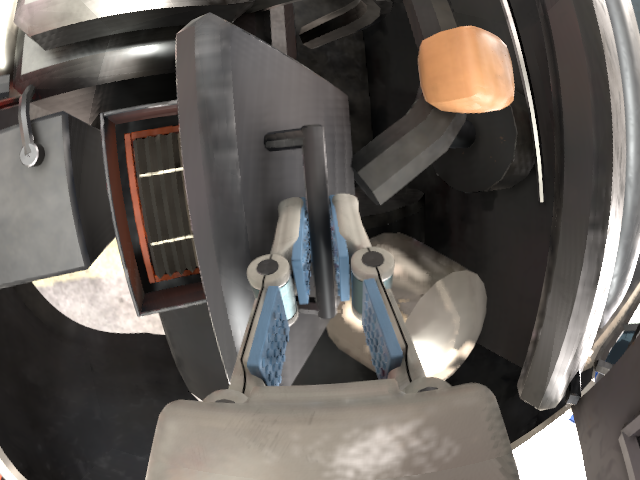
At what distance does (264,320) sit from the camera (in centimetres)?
8.6

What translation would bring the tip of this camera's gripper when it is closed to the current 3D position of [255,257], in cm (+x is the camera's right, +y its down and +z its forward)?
(-2.7, 0.9, -0.9)

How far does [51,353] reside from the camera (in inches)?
20.31

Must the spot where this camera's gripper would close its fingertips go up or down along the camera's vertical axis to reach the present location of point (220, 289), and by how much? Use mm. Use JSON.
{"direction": "down", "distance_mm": 22}

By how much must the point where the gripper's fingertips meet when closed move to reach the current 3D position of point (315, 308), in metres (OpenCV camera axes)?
(-0.002, 0.035, 0.009)

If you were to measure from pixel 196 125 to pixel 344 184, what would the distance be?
0.578 feet

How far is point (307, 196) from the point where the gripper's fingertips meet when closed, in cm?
1.8

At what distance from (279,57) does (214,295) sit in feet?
0.400

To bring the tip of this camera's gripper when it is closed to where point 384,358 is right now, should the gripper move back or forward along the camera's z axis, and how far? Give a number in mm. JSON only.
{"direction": "back", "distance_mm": 60}

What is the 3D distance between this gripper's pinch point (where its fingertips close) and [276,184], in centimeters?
3.3

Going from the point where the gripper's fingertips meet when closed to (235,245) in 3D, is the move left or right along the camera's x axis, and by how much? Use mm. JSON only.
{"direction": "left", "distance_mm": 34}

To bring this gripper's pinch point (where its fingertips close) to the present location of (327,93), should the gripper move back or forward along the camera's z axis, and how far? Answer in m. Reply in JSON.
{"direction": "forward", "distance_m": 0.081}

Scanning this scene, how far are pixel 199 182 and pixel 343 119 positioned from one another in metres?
0.188

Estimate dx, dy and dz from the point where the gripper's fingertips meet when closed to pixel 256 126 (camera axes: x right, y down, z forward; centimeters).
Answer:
(-2.7, -4.7, -1.2)

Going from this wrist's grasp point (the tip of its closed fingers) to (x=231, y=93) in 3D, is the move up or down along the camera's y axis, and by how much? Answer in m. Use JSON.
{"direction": "up", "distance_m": 0.054}

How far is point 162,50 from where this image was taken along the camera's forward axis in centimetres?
27.9

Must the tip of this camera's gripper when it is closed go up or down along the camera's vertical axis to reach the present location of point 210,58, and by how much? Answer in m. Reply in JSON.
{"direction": "up", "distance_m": 0.067}

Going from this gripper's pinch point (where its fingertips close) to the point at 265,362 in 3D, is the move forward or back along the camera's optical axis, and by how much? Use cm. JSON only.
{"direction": "back", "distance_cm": 5.9}

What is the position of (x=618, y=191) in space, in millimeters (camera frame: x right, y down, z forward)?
(353, -57, 238)

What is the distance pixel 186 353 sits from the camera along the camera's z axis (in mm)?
530
